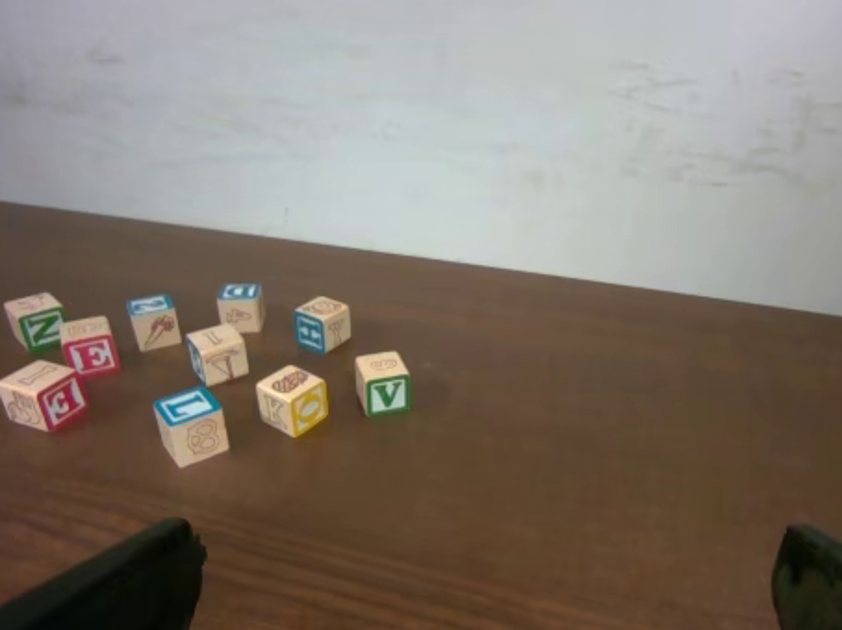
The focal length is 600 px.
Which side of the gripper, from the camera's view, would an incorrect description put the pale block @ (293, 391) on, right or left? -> Right.
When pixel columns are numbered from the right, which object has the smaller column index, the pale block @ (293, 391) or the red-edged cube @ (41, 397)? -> The pale block.
